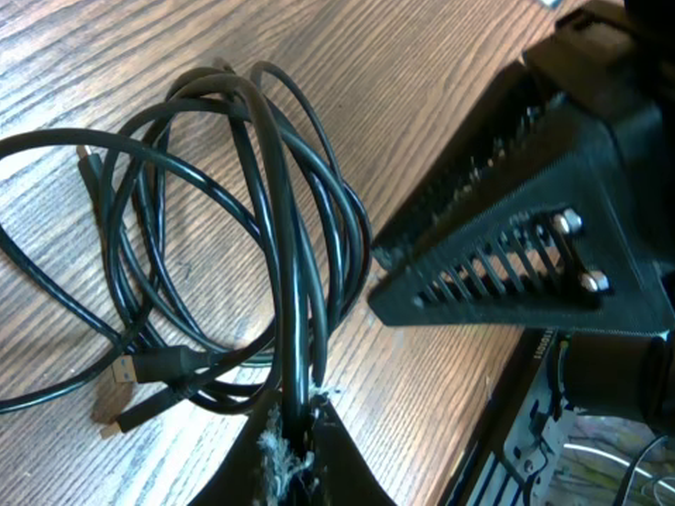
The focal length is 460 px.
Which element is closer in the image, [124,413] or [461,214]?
[461,214]

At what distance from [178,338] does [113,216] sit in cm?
6.6

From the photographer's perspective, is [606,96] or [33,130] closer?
[606,96]

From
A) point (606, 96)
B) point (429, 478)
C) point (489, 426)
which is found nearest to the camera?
point (606, 96)

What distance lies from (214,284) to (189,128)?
0.078m

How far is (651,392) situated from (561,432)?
0.089 meters

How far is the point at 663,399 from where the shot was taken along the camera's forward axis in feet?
0.926

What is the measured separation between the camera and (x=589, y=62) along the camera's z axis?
4.52 inches

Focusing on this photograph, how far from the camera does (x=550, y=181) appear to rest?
0.108 m

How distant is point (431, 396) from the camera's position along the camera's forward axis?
1.057ft

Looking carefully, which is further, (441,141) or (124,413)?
(441,141)

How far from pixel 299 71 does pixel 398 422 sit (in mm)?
227

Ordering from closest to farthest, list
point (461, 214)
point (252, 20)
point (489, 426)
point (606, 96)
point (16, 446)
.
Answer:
point (606, 96), point (461, 214), point (16, 446), point (252, 20), point (489, 426)

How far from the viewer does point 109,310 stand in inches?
7.69

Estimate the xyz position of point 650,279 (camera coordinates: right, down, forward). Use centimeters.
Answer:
(7.5, 0.6, 11.5)

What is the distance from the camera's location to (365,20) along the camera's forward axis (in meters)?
0.294

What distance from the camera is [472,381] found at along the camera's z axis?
0.348 meters

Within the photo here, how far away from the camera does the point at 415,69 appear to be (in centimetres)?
32.0

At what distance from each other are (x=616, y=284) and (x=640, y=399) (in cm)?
22.6

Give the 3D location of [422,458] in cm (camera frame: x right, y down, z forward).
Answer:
(5.7, 14.0, 31.5)

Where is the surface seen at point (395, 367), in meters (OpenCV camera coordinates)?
(0.037, 0.074, 0.302)

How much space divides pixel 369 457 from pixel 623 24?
254mm

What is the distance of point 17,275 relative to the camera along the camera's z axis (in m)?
0.174
